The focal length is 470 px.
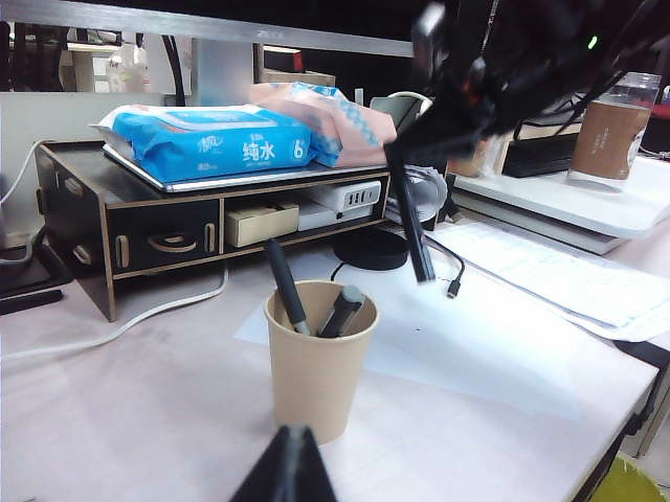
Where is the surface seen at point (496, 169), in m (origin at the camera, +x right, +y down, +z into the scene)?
(0.269, -0.145, 0.837)

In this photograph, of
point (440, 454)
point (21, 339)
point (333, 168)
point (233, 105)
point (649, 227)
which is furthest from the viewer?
point (649, 227)

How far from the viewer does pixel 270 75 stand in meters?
0.70

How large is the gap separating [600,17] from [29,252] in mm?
588

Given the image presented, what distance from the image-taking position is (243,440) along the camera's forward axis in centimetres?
31.7

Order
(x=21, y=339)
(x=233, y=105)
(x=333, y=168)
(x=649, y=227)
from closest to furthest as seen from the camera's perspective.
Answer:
1. (x=21, y=339)
2. (x=333, y=168)
3. (x=233, y=105)
4. (x=649, y=227)

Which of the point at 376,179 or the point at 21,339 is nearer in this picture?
the point at 21,339

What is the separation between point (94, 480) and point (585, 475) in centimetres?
31.3

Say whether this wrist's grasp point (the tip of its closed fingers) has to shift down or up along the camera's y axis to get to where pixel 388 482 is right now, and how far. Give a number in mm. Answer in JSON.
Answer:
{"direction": "down", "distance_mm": 107}

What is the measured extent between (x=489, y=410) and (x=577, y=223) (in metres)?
0.44

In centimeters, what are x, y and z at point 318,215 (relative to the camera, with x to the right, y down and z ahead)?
(-3.0, -4.4, 56.9)

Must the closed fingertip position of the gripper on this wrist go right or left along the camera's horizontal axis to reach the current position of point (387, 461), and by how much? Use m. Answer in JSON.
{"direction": "right", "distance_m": 0.038}

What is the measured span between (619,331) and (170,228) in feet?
1.52

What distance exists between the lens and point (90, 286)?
0.45 metres

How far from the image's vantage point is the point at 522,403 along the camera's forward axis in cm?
38.4

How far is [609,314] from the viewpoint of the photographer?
535mm

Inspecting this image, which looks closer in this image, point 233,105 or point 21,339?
point 21,339

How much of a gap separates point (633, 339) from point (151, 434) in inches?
17.95

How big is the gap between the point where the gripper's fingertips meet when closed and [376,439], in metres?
0.26

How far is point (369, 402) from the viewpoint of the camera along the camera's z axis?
365 mm

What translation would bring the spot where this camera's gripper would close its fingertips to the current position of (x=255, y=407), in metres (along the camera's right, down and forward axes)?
(-0.055, 0.075, 0.252)

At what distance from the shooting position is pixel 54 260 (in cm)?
50.6

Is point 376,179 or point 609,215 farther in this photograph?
point 609,215

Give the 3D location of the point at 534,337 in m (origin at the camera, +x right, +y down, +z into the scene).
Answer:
(0.191, 0.085, 0.479)

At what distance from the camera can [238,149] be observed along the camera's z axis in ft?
1.49

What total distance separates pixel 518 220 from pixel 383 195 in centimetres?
28.6

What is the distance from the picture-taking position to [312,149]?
1.760ft
